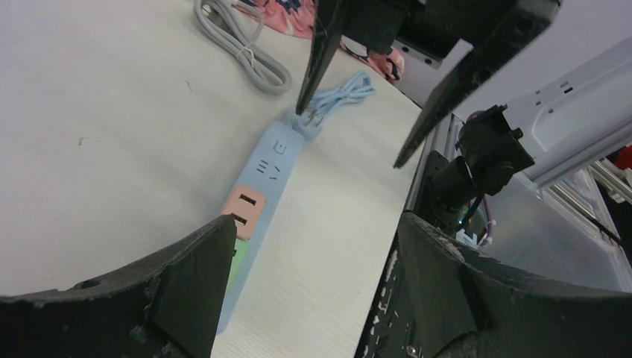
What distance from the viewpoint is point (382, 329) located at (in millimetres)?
319

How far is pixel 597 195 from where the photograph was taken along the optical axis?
94.7cm

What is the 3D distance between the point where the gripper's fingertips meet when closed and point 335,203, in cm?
23.7

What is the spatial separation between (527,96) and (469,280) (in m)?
0.392

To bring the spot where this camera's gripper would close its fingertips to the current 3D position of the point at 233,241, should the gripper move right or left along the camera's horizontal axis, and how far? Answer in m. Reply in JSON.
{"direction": "left", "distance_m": 0.038}

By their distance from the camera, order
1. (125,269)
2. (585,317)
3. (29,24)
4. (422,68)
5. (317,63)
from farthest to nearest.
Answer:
(422,68) → (29,24) → (317,63) → (125,269) → (585,317)

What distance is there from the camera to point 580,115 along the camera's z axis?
13.78 inches

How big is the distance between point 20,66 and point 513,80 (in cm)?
76.7

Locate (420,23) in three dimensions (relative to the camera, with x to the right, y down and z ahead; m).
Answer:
(0.070, -0.111, 0.226)

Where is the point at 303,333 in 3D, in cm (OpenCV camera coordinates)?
(-1.5, 13.3, 27.8)

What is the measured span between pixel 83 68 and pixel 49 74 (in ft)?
0.097

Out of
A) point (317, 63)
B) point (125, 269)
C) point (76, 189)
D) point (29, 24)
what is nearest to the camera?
point (125, 269)

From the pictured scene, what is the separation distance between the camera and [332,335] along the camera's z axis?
0.952 feet

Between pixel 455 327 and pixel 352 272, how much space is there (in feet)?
0.849

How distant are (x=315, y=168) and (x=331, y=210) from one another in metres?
0.061

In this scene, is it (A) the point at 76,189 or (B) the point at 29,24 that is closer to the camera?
(A) the point at 76,189

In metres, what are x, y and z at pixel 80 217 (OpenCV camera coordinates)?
(-0.184, 0.028, 0.243)

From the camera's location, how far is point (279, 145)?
0.345m

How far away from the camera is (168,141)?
1.047 feet

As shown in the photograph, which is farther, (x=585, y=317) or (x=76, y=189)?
(x=76, y=189)

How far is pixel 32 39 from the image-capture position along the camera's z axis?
307mm

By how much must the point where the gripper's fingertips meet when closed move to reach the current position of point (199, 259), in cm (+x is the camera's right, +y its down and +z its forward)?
(-3.7, 0.7, -4.6)

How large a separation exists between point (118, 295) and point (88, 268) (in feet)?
0.691

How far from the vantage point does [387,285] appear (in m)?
0.353

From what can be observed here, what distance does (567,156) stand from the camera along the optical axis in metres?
0.672

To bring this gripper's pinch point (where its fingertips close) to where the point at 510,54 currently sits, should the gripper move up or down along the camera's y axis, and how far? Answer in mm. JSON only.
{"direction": "up", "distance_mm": 90}

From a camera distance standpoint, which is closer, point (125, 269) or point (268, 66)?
point (125, 269)
